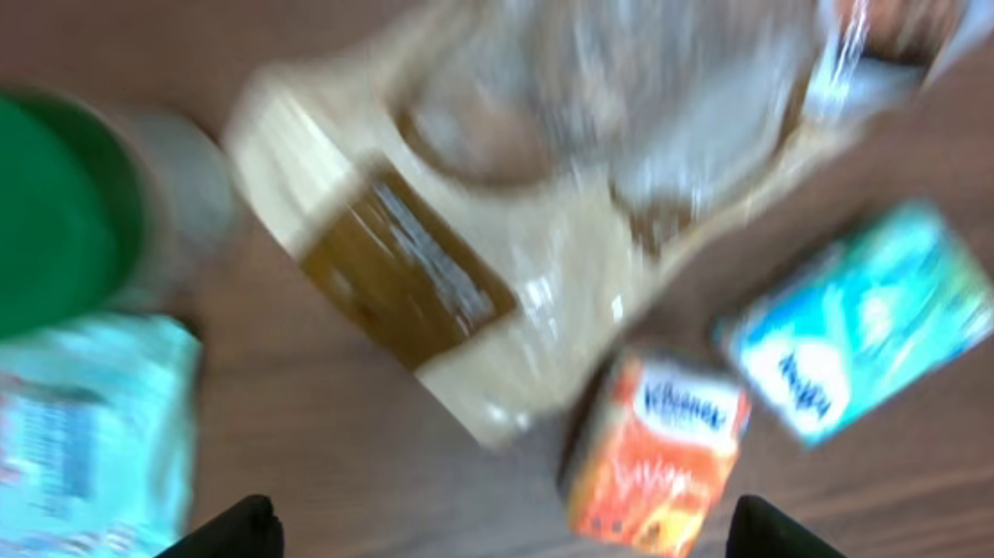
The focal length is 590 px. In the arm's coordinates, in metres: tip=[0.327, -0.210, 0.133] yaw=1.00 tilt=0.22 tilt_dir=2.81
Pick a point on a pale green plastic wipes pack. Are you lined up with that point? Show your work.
Pale green plastic wipes pack: pixel (87, 429)
Where the gripper would land: (497, 343)
Offset right in the picture ≈ -0.152 m
Offset up in the picture ≈ -0.035 m
Picture right, in the arm's axes = (cos(yaw), sin(yaw)) = (cos(1.00), sin(1.00)) = (0.540, 0.841)
Picture up, in the arm's axes = (-sin(yaw), cos(yaw)) = (-0.841, 0.540)
Move = offset right × picture right + offset up × picture up = -0.152 × (0.540, 0.841) + (-0.035) × (-0.841, 0.540) = (-0.053, -0.147) m
New position = tip + move = (0.327, -0.210) + (-0.053, -0.147) = (0.274, -0.357) m
Distance to move = √((-0.053)² + (-0.147)²) = 0.156 m
Lined up (within 0.02 m)? 0.156 ≥ 0.02, so no
